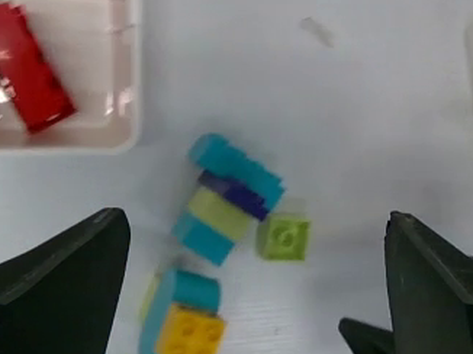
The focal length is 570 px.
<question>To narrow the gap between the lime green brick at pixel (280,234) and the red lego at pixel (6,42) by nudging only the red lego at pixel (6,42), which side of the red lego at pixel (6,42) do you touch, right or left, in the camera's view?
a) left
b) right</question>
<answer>a</answer>
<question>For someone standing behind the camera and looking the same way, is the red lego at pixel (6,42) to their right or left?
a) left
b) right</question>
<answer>a</answer>
